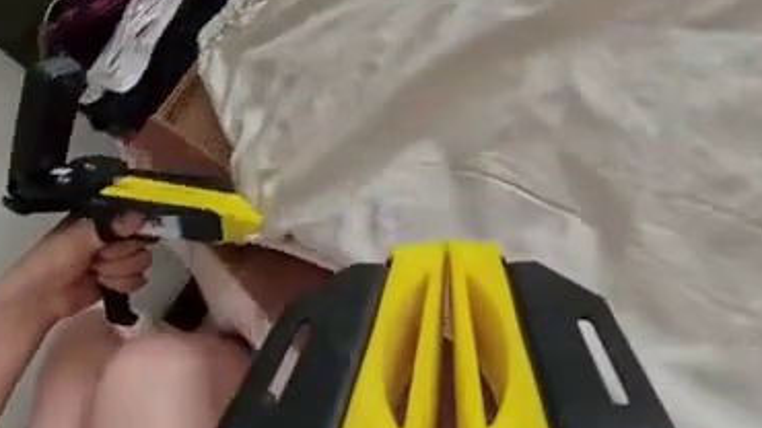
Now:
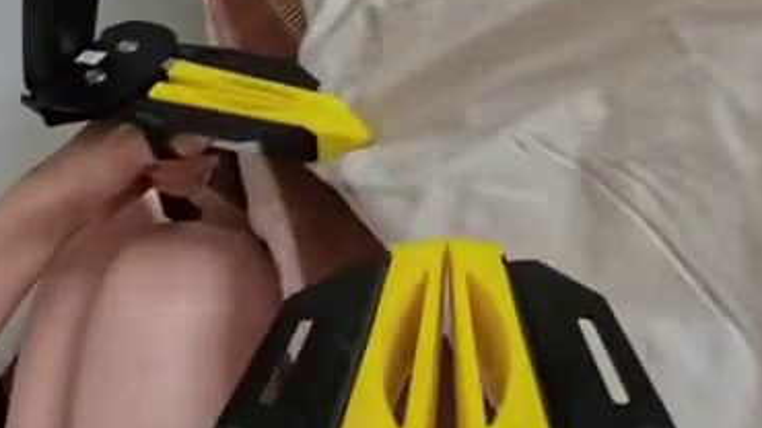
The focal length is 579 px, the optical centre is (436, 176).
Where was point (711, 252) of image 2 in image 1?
[550, 183]
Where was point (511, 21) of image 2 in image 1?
[388, 97]
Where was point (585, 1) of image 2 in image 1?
[436, 67]
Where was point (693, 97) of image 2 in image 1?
[517, 99]
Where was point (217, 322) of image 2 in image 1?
[207, 404]
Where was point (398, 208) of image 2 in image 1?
[334, 241]
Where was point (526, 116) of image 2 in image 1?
[411, 152]
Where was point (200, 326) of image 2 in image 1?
[193, 409]
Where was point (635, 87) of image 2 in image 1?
[479, 108]
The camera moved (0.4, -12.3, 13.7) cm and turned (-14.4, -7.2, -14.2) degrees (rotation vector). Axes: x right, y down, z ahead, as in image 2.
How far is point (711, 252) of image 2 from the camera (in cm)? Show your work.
Match in image 1: (550, 183)
Lens distortion: too large to triangulate
Estimated depth ≈ 31.3 cm
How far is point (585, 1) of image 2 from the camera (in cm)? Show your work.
Match in image 1: (436, 67)
Lens distortion: too large to triangulate
Estimated depth ≈ 46.8 cm
